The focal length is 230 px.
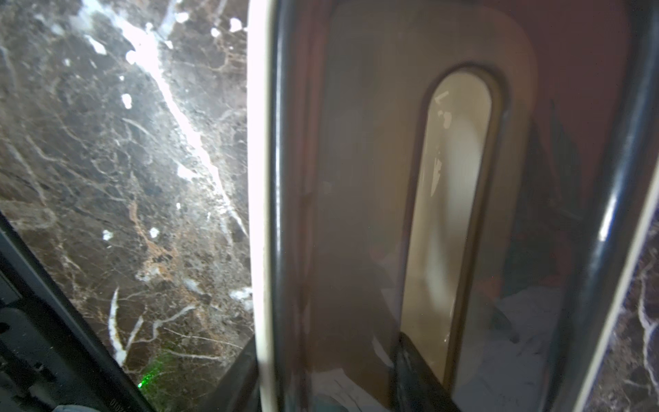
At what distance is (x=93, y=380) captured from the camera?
154mm

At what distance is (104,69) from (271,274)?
5.27 inches

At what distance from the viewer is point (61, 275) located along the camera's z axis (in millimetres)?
141

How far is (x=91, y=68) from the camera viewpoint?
0.115 m

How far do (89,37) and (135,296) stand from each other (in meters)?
0.135

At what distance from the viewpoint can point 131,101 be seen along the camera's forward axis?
0.393 feet

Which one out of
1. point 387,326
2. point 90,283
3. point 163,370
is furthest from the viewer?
point 163,370

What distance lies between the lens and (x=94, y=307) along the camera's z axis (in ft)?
0.486

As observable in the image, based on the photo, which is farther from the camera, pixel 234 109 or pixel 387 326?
pixel 234 109

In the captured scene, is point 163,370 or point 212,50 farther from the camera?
point 163,370

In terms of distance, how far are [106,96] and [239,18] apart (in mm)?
78

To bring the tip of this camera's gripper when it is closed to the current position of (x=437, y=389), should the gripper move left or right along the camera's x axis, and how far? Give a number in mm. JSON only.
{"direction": "right", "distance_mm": 31}

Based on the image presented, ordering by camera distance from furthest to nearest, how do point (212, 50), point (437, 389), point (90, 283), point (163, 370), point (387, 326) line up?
point (163, 370)
point (90, 283)
point (212, 50)
point (387, 326)
point (437, 389)

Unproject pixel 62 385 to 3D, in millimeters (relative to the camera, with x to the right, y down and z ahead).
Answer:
(-176, 107, 153)

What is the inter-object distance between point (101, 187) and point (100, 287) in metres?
0.062

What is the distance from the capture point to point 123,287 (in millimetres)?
146

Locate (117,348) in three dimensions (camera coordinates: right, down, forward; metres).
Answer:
(-0.142, 0.087, 0.157)

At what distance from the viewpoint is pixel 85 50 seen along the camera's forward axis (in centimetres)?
11.3

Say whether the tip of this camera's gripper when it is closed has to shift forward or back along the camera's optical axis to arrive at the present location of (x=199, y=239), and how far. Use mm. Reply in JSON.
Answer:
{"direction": "forward", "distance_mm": 46}

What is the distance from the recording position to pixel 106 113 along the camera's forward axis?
0.120 m

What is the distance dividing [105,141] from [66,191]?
0.037m

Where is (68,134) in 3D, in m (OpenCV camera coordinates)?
(-0.136, -0.038, 0.121)

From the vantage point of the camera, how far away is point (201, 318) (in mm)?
156

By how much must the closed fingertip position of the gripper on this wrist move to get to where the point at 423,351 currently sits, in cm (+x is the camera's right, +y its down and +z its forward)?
(5.0, 1.7, 2.5)

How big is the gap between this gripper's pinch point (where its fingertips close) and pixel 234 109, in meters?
0.118

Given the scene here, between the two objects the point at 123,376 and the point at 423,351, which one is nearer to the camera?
the point at 423,351
